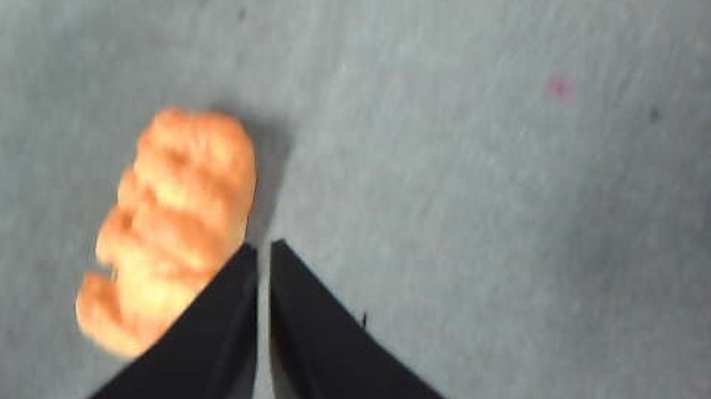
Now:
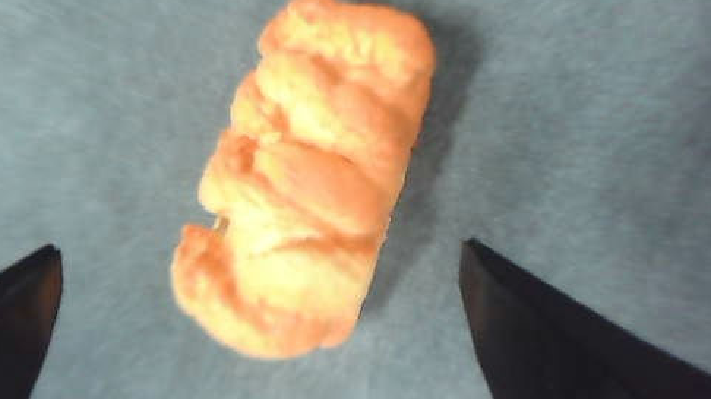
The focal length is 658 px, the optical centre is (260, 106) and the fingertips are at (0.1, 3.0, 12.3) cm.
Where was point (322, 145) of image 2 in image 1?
[176, 208]
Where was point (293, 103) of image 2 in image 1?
[157, 182]
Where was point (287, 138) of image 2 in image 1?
[153, 206]
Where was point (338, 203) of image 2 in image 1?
[187, 246]
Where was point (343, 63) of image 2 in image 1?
[189, 153]
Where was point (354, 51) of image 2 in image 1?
[196, 145]
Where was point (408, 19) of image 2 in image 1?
[233, 122]
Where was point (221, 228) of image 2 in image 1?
[115, 279]
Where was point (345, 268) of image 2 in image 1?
[192, 287]
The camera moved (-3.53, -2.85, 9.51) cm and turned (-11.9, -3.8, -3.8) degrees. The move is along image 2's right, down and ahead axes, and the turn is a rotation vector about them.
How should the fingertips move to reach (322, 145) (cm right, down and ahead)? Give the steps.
In image 1: (176, 208)
Lens distortion: small
Corrected for the turn = (176, 208) rotated by (11.9, 3.8, 3.8) degrees = (219, 66)
Parallax in x = 219 - 322 = -103 px
Pixels from centre = 219 - 260 = -41 px
Depth = (focal length × move right - pixels from centre × move ahead) / parallax = (658 × (-3.53) - (-41) × 9.51) / (-103) = (-2322.74 - (-389.91)) / (-103) = -1932.83 / (-103) = 18.8 cm
Right of the camera = (x - centre x) × depth / focal length = (322 - 260) × 18.8 / 658 = 1.8 cm
Down from the camera = (y - centre y) × depth / focal length = (145 - 106) × 18.8 / 658 = 1.1 cm
Offset = (right, down, depth) - fingertips = (1.8, 1.1, 18.8) - (0.1, 3.0, 12.3) = (1.7, -1.9, 6.5) cm
Between the fingers? no
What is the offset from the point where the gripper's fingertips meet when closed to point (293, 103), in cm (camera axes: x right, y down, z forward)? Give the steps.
In image 1: (157, 182)
Lens distortion: small
Corrected for the turn = (157, 182) rotated by (11.9, 3.8, 3.8) degrees = (201, 39)
Parallax in x = 201 - 293 = -92 px
Pixels from centre = 201 - 260 = -59 px
Depth = (focal length × move right - pixels from centre × move ahead) / parallax = (658 × (-3.53) - (-59) × 9.51) / (-92) = (-2322.74 - (-561.09)) / (-92) = -1761.65 / (-92) = 19.1 cm
Right of the camera = (x - centre x) × depth / focal length = (293 - 260) × 19.1 / 658 = 1.0 cm
Down from the camera = (y - centre y) × depth / focal length = (103 - 106) × 19.1 / 658 = -0.1 cm
Offset = (right, down, depth) - fingertips = (1.0, -0.1, 19.1) - (0.1, 3.0, 12.3) = (0.9, -3.1, 6.8) cm
Between the fingers? no
